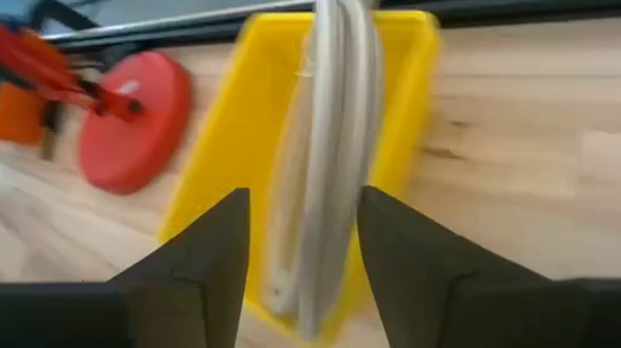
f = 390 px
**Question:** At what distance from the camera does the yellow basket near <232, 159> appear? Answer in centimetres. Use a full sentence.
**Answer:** From where the picture was taken, the yellow basket near <232, 159> is about 24.5 cm away.

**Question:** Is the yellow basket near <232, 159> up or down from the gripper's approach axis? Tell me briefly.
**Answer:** It's down.

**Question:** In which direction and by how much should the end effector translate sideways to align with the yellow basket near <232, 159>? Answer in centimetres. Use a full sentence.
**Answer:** Centering the tool tip on the yellow basket near <232, 159> calls for a sideways translation of 3.5 cm to the left.

